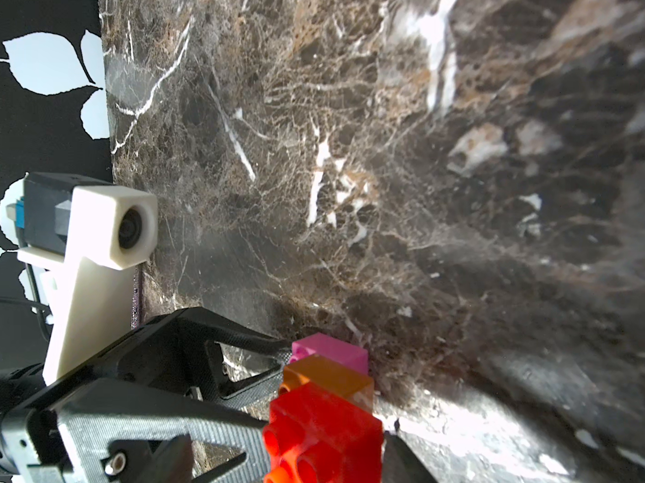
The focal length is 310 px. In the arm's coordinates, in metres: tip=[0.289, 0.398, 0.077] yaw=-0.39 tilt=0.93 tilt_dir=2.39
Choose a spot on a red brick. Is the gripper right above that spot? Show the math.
Red brick: pixel (329, 439)
Spot straight below the gripper: (300, 437)
Gap right in the picture ≈ 0.010 m
Gap up in the picture ≈ 0.004 m
Picture right, in the arm's axes = (cos(yaw), sin(yaw)) = (cos(-0.39), sin(-0.39)) = (0.925, -0.380)
Picture up, in the arm's axes = (-sin(yaw), cos(yaw)) = (0.380, 0.925)
Move = gap right × picture right + gap up × picture up = 0.010 × (0.925, -0.380) + 0.004 × (0.380, 0.925) = (0.011, 0.000) m
Goal = tip + move = (0.289, 0.398) + (0.011, 0.000) = (0.300, 0.398) m
Distance to move = √(0.011² + 0.000²) = 0.011 m
Lined up (within 0.02 m)? 0.011 < 0.02, so yes
